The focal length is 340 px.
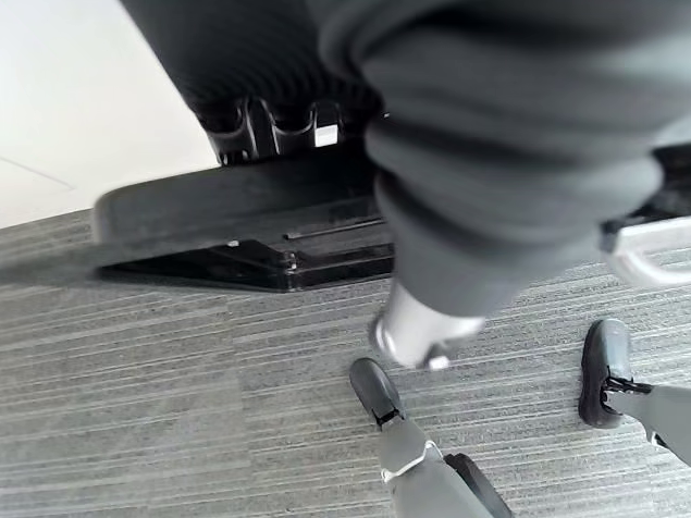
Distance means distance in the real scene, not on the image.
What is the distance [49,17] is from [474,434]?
32.04 inches

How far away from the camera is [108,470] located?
67.6cm

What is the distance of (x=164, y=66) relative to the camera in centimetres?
6.3

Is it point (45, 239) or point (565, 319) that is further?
point (45, 239)

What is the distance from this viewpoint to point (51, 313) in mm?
722

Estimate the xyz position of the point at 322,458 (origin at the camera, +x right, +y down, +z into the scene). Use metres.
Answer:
(-0.047, 0.393, 0.641)

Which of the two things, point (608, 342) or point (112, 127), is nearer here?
point (112, 127)

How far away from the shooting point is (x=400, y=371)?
644mm

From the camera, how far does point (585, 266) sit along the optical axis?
2.071ft

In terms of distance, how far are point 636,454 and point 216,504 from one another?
812mm

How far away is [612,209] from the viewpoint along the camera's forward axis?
45 millimetres

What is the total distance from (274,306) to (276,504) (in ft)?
1.278

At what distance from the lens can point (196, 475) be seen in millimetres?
659

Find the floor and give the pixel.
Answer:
(161, 399)

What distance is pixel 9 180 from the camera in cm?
58.1

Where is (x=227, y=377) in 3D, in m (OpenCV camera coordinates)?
(-0.239, 0.240, 0.673)

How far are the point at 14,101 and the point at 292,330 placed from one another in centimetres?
50.7

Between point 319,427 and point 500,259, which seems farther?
point 319,427
